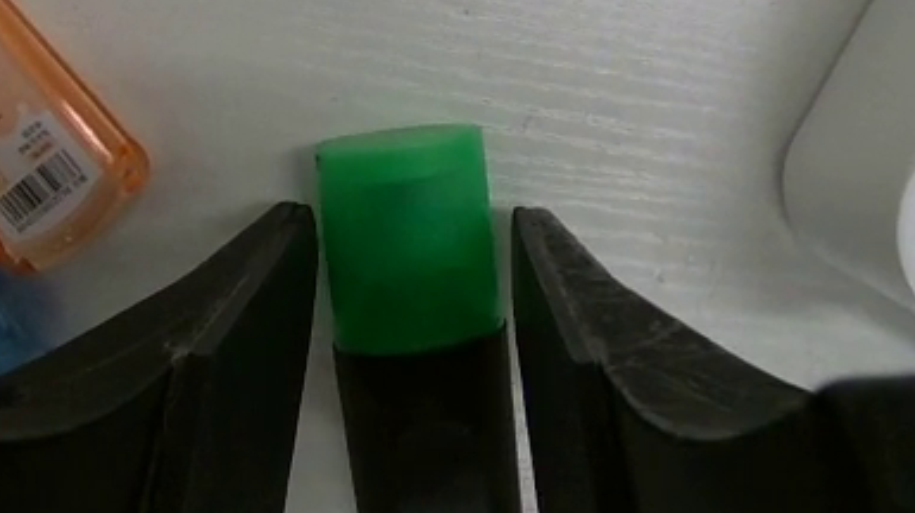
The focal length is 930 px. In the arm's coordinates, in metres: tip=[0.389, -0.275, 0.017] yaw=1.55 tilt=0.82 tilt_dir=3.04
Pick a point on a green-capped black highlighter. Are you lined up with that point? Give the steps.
Green-capped black highlighter: at (405, 252)
Where the gripper would land if lowered straight down: (410, 223)
Error right in the image ≈ -0.002 m
Error up in the image ≈ -0.002 m
Image right, in the arm's axes = (cos(yaw), sin(yaw)) = (cos(1.55), sin(1.55)) = (0.021, 1.000)
Image up, in the arm's axes = (-sin(yaw), cos(yaw)) = (-1.000, 0.021)
Move = error right × image right + error up × image up = -0.002 × (0.021, 1.000) + (-0.002) × (-1.000, 0.021) = (0.002, -0.002) m
New position = tip + move = (0.389, -0.275) + (0.002, -0.002) = (0.391, -0.277) m
Distance to move = √(0.002² + (-0.002)²) = 0.003 m
Lined up (within 0.02 m)? 0.003 < 0.02, so yes
